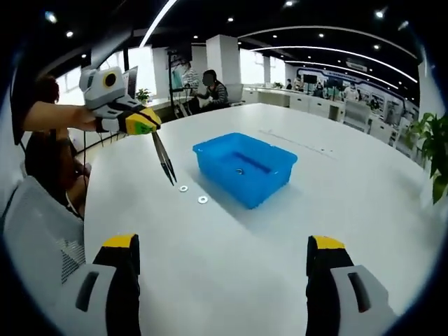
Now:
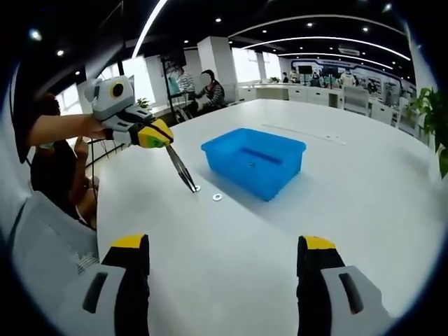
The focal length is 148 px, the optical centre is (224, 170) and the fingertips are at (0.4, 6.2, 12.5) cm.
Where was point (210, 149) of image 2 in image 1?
[201, 151]
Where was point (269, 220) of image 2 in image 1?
[251, 229]
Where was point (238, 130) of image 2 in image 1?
[232, 134]
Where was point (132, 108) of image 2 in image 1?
[123, 99]
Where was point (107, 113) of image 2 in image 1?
[98, 102]
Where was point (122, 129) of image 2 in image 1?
[111, 117]
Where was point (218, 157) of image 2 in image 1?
[208, 159]
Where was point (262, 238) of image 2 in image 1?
[242, 245]
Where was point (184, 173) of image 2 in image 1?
[167, 166]
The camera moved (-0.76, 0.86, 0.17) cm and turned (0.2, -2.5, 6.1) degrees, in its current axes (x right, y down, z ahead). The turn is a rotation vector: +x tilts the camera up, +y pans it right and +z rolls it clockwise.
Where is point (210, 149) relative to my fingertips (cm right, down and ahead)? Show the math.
In image 1: (201, 151)
Lens distortion: small
Corrected for the turn = (201, 151) rotated by (-0.2, 2.5, -6.1) degrees = (206, 154)
Parallax in y = 154 - 149 = 5 px, too small to triangulate
Depth by eye: about 26.4 cm
Right of the camera = (x - centre x) * depth / focal length = (210 - 224) * 26.4 / 148 = -2.5 cm
Down from the camera = (y - centre y) * depth / focal length = (149 - 170) * 26.4 / 148 = -3.7 cm
Offset = (right, down, depth) - fingertips = (-2.5, -3.7, 26.4) - (0.4, 6.2, 12.5) = (-2.9, -9.9, 13.9) cm
Between the fingers? no
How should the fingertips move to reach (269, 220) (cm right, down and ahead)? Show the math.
In image 1: (251, 229)
Lens distortion: small
Corrected for the turn = (251, 229) rotated by (-0.2, 2.5, -6.1) degrees = (264, 227)
Parallax in y = 227 - 220 = 7 px, too small to triangulate
Depth by eye: about 17.9 cm
Right of the camera: about 5.8 cm
Down from the camera: about 6.5 cm
Offset = (right, down, depth) - fingertips = (5.8, 6.5, 17.9) - (0.4, 6.2, 12.5) = (5.4, 0.3, 5.4) cm
Between the fingers? no
